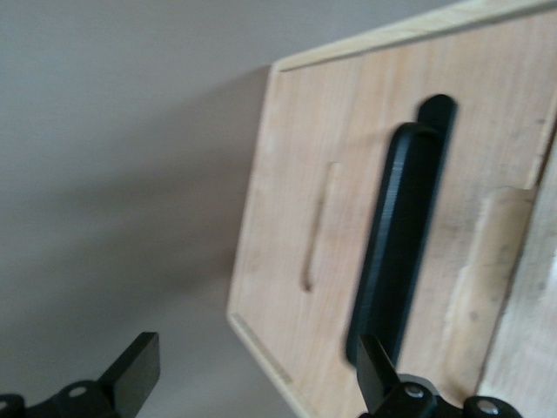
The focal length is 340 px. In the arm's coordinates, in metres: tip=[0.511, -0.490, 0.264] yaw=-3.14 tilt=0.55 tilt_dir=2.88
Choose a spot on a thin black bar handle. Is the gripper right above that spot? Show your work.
Thin black bar handle: at (401, 243)
Where the gripper would land: (148, 201)
Error right in the picture ≈ 0.096 m
Error up in the picture ≈ 0.021 m (measured parallel to the ground, though from here the point appears below the landing spot)
Picture right, in the arm's axes = (cos(yaw), sin(yaw)) = (cos(-3.14), sin(-3.14)) = (-1.000, -0.002)
Picture up, in the arm's axes = (-sin(yaw), cos(yaw)) = (0.002, -1.000)
Move = error right · picture right + error up · picture up = 0.096 · (-1.000, -0.002) + 0.021 · (0.002, -1.000) = (-0.096, -0.021) m
Goal = tip + move = (0.511, -0.490) + (-0.096, -0.021) = (0.415, -0.511) m
Length of the move = √((-0.096)² + (-0.021)²) = 0.098 m
Lined up (within 0.02 m)? 0.098 ≥ 0.02, so no
